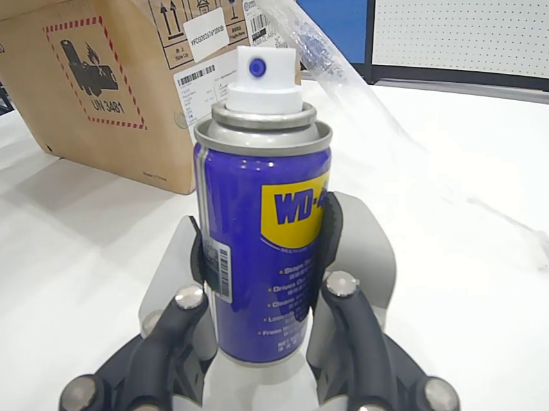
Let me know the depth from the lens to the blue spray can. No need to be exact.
about 8cm

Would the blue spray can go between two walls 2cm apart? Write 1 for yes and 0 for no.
0

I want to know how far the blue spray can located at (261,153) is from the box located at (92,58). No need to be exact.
about 24cm

